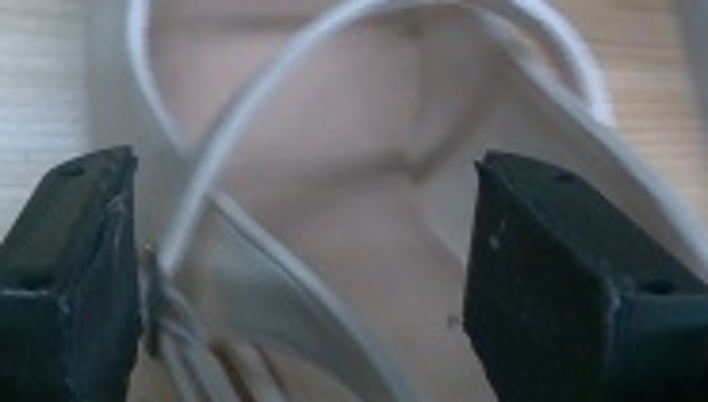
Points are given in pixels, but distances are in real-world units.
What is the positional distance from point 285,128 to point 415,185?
3.2 cm

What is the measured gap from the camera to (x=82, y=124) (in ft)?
0.586

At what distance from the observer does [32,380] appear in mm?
73

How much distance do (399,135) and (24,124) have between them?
0.274ft

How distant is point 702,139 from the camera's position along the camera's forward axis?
0.712 feet

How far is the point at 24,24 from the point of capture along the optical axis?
0.182 metres

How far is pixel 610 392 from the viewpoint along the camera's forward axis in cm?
8.0

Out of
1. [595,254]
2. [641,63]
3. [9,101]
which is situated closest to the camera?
[595,254]

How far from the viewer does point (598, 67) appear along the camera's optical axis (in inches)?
8.48

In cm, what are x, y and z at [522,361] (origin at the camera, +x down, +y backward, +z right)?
(1.8, -9.5, 1.8)

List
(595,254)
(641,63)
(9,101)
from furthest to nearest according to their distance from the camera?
1. (641,63)
2. (9,101)
3. (595,254)

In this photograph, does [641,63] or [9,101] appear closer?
[9,101]

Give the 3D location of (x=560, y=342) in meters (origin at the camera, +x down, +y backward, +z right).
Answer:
(0.014, -0.087, 0.020)

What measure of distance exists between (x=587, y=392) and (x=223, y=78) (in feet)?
0.395

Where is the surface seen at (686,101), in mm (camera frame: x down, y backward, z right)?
(-25, -219, 81)

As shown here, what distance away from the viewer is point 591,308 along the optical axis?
8.1cm

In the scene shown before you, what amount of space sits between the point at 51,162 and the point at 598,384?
0.132 metres

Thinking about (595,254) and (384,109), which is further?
(384,109)

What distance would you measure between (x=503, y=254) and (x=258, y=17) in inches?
4.12

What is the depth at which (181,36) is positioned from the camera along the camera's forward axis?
179 mm

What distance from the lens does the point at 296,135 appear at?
0.182 meters

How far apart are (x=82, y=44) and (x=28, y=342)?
0.126 meters
